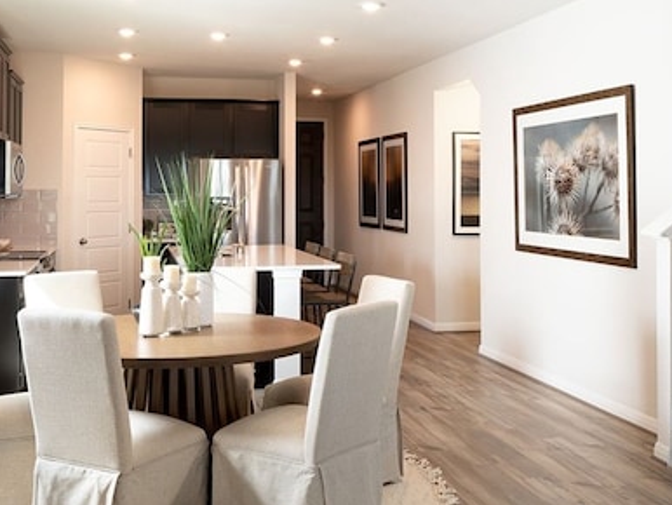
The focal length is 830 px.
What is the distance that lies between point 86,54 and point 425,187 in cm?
343

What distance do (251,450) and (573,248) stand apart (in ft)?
10.3

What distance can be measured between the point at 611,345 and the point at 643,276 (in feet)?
1.75

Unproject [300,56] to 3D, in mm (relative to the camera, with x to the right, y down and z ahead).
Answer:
(-325, -1771, 7498)

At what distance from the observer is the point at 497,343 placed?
6696mm

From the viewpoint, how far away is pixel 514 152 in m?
6.19

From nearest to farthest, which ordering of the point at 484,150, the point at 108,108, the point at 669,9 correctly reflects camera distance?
the point at 669,9
the point at 484,150
the point at 108,108

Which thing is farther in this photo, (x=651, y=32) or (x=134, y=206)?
(x=134, y=206)

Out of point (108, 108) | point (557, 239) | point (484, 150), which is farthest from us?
point (108, 108)

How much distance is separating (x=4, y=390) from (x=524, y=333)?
363 centimetres

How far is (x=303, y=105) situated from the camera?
11245 millimetres

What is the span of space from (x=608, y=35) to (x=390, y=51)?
2540mm

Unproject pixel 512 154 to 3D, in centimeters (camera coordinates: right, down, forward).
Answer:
(131, -73, 624)

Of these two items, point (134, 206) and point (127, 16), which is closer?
point (127, 16)

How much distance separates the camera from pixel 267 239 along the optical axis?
339 inches

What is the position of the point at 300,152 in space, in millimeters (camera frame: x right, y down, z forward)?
(-490, -1368, 11333)

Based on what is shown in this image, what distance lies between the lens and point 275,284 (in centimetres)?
548

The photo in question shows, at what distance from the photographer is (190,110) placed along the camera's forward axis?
8.75 meters

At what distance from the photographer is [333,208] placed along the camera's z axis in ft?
37.2

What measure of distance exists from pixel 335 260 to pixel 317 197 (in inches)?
197

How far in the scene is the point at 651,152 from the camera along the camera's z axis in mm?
4707

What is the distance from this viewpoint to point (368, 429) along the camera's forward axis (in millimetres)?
3102

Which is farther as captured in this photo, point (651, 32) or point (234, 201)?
point (234, 201)
